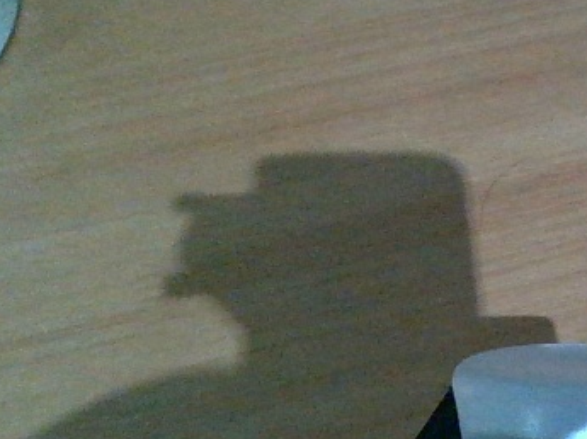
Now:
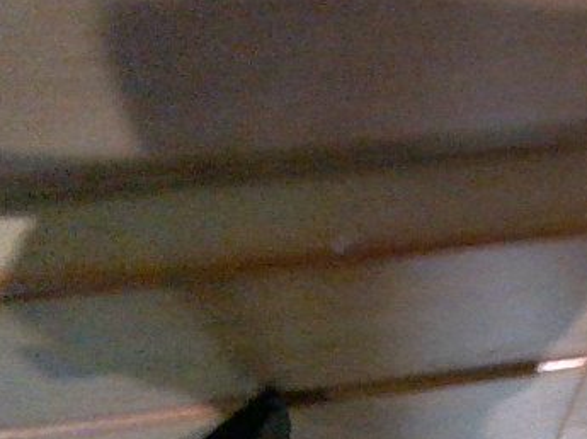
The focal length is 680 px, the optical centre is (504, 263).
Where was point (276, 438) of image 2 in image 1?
on the gripper
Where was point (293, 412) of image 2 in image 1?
on the gripper
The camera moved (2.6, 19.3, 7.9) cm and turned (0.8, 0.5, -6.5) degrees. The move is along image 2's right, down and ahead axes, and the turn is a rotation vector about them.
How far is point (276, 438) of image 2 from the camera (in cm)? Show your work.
In image 1: it moves with the camera, so can't triangulate
Depth ≈ 9.5 cm
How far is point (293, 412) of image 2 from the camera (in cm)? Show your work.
In image 1: it moves with the camera, so can't triangulate
Depth ≈ 10.4 cm
